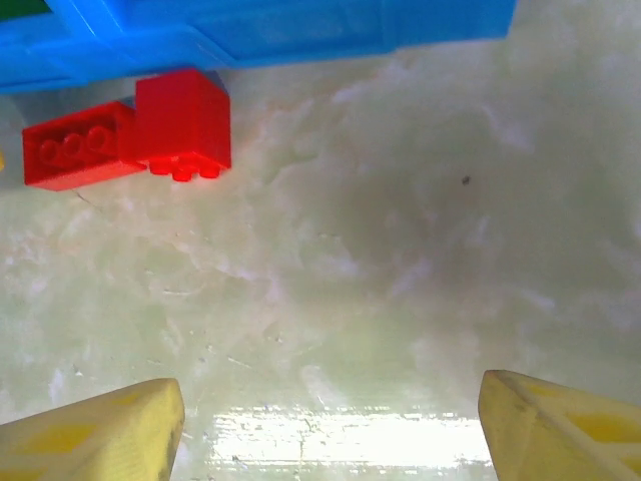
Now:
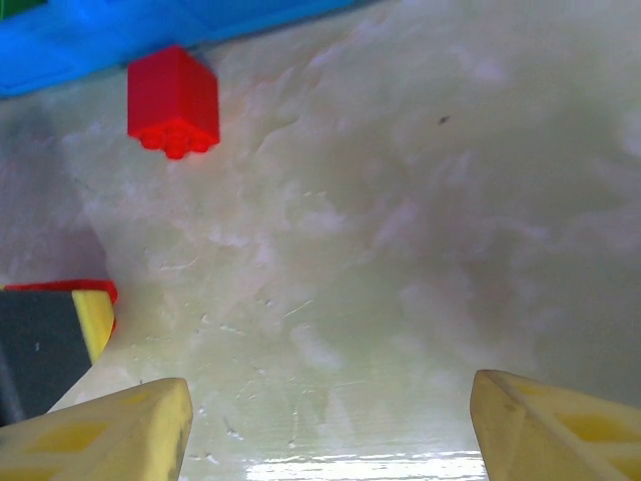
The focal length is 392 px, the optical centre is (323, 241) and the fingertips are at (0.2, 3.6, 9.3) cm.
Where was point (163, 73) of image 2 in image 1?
[178, 99]
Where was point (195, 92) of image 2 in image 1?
[210, 119]
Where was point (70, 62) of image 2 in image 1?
[71, 72]
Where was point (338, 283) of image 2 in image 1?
[349, 328]
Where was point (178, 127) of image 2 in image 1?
[191, 160]
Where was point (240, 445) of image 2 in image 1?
[244, 473]
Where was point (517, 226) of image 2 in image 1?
[528, 295]
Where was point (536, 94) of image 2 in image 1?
[559, 168]
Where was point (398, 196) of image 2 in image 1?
[415, 251]
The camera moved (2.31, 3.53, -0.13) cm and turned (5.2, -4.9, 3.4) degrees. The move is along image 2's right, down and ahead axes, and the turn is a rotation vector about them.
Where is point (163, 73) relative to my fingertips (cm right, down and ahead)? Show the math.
Match in image 1: (178, 99)
Lens distortion: small
Corrected for the turn = (178, 99) rotated by (-5.2, 4.9, -3.4) degrees = (212, 149)
Parallax in y = 149 - 73 = 76 px
Pixels from centre = 149 - 241 = -92 px
Depth = (focal length × move down - pixels from centre × move ahead) / parallax = (392 × 3.53 - (-92) × (-0.13)) / 76 = (1383.76 - 11.96) / 76 = 1371.8 / 76 = 18.1 cm
Right of the camera = (x - centre x) × depth / focal length = (163 - 323) × 18.1 / 392 = -7.4 cm
Down from the camera = (y - centre y) × depth / focal length = (73 - 241) × 18.1 / 392 = -7.8 cm
From the fingertips = (right, down, depth) - fingertips = (-7.4, -7.8, 18.1) - (0.2, 3.6, 9.3) = (-7.6, -11.4, 8.8) cm
Between the fingers? no
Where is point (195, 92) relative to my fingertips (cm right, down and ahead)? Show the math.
Match in image 1: (210, 119)
Lens distortion: small
Corrected for the turn = (210, 119) rotated by (-5.2, 4.9, -3.4) degrees = (242, 165)
Parallax in y = 165 - 92 = 73 px
Pixels from centre = 165 - 241 = -76 px
Depth = (focal length × move down - pixels from centre × move ahead) / parallax = (392 × 3.53 - (-76) × (-0.13)) / 73 = (1383.76 - 9.88) / 73 = 1373.88 / 73 = 18.8 cm
Right of the camera = (x - centre x) × depth / focal length = (195 - 323) × 18.8 / 392 = -6.1 cm
Down from the camera = (y - centre y) × depth / focal length = (92 - 241) × 18.8 / 392 = -7.1 cm
From the fingertips = (right, down, depth) - fingertips = (-6.1, -7.1, 18.8) - (0.2, 3.6, 9.3) = (-6.3, -10.7, 9.5) cm
Between the fingers? no
